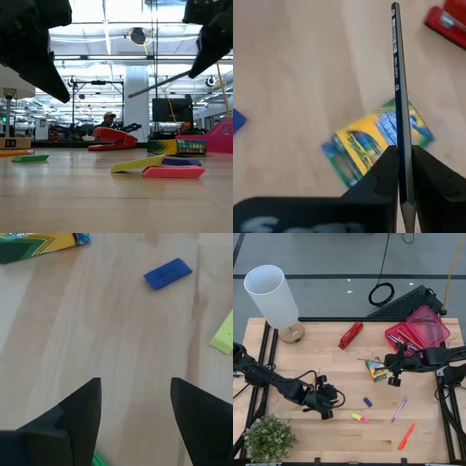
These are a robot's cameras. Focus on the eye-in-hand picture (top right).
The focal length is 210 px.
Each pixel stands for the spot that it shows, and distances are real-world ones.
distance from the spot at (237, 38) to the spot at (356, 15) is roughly 15.9 centimeters
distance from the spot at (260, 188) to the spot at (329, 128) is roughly 9.7 centimeters
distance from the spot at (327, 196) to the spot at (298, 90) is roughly 13.1 centimeters
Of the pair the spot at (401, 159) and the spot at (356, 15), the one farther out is the spot at (356, 15).
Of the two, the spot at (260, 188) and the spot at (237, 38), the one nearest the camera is the spot at (260, 188).
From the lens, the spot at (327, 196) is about 24.4 centimeters away.
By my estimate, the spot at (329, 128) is 26.3 centimeters from the camera.
